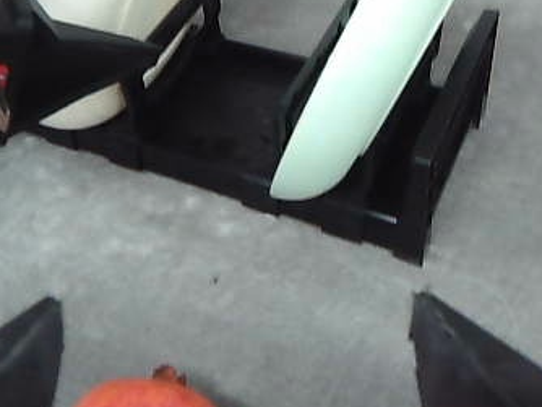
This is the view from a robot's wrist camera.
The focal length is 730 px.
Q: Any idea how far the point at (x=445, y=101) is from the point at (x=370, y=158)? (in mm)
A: 46 millimeters
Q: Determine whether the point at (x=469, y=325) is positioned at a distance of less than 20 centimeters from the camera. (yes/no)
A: yes
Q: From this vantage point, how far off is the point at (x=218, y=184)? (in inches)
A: 16.7 inches
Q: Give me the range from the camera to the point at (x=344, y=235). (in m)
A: 0.399 meters
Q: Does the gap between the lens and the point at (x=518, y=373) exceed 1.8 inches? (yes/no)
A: yes
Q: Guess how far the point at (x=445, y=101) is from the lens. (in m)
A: 0.354 meters
